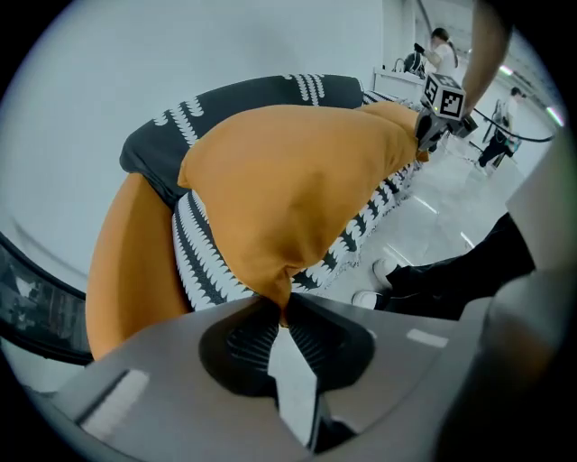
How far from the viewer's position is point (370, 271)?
561 mm

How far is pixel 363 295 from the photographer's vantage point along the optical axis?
0.47 metres

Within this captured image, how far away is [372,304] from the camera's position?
1.393 feet

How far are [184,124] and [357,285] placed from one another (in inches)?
38.00

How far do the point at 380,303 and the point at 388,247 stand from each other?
30.5cm

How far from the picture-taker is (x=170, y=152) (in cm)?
37.8

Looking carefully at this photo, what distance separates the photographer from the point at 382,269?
0.52 metres

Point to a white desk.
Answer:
[397,82]

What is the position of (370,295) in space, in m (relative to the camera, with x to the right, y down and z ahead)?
(0.331, 0.252, 0.452)

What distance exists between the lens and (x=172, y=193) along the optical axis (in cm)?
44.4

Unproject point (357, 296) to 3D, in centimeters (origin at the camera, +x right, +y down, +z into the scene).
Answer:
(28.9, 26.5, 48.4)

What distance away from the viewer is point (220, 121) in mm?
426

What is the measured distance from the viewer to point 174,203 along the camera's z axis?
0.46m
